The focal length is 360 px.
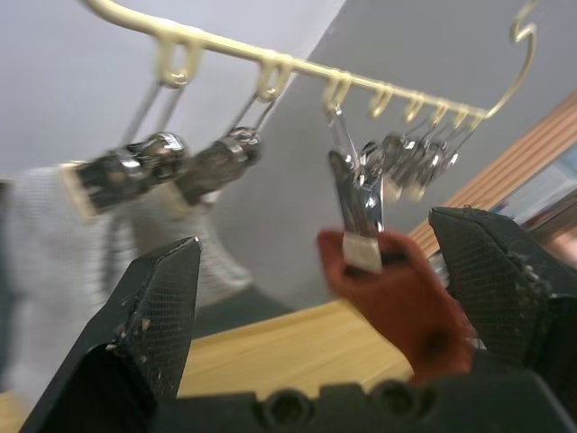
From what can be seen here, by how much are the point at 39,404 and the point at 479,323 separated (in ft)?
0.29

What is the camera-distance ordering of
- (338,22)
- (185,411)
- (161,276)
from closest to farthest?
1. (185,411)
2. (161,276)
3. (338,22)

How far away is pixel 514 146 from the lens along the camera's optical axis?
0.45 meters

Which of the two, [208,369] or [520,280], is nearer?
[520,280]

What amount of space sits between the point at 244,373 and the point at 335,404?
1.101 feet

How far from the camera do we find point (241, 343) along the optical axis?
0.38 meters

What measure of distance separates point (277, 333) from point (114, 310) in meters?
0.37

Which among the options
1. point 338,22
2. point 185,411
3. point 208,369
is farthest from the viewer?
point 338,22

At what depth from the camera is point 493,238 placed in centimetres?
7.9

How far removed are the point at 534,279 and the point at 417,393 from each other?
0.03 m

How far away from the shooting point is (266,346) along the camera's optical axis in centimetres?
39.4

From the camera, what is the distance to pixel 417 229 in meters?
0.52

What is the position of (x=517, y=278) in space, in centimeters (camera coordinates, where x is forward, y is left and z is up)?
(6.9, -4.3, -1.3)

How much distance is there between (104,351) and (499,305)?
0.08m

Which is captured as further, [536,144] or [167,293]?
[536,144]

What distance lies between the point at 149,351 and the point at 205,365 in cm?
29.7

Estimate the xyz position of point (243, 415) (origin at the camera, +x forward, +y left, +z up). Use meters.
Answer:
(0.053, 0.007, -0.030)

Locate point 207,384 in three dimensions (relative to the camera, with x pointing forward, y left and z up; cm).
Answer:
(32.6, 7.9, -15.7)

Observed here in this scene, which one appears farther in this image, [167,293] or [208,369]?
[208,369]

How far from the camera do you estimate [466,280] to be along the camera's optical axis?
0.09 m

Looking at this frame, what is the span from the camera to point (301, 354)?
0.42 meters

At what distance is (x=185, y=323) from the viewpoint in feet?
0.30

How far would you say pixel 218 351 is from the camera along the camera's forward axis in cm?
35.4
